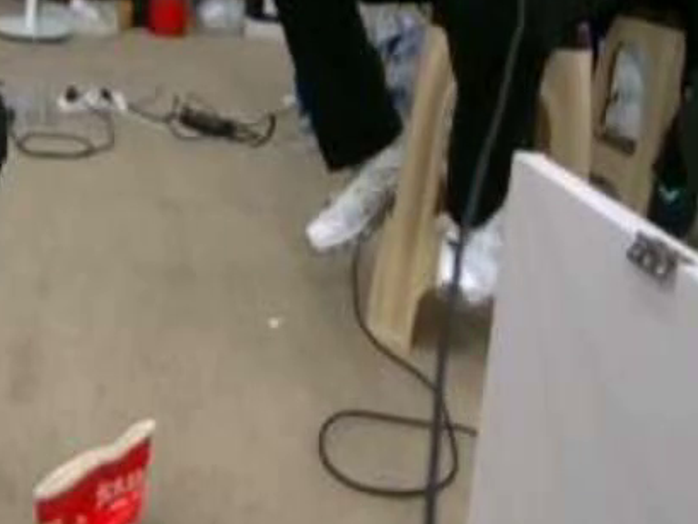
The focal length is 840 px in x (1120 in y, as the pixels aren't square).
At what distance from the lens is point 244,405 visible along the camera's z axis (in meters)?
1.25

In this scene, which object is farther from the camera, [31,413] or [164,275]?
[164,275]

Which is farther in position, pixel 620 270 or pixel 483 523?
pixel 483 523

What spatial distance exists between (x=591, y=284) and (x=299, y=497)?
21.38 inches

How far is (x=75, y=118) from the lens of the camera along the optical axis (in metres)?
2.38

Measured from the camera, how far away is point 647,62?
233.8 centimetres

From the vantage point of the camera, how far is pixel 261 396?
4.227 feet

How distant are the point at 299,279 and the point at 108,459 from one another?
802 mm

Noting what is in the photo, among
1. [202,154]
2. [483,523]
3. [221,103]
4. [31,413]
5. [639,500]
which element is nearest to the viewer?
[639,500]

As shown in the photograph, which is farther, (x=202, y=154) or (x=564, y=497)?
(x=202, y=154)

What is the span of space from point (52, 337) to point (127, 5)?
2.71 m

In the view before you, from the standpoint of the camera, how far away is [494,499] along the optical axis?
79.7 cm

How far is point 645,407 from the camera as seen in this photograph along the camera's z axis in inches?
23.97

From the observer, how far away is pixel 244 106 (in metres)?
2.84

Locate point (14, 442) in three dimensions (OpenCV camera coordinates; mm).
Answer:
(-435, 176, 1077)

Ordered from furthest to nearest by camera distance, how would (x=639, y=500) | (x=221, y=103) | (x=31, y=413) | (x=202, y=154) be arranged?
(x=221, y=103), (x=202, y=154), (x=31, y=413), (x=639, y=500)

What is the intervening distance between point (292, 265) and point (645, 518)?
1190 mm

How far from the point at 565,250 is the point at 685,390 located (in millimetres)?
143

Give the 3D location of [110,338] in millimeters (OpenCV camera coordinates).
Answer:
(-388, 92, 1345)

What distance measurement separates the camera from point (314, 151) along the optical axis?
2.51 m

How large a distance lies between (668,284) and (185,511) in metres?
0.65

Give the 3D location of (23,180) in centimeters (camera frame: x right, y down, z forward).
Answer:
(-76.3, -14.4, 189.1)

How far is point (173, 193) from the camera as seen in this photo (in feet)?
6.55
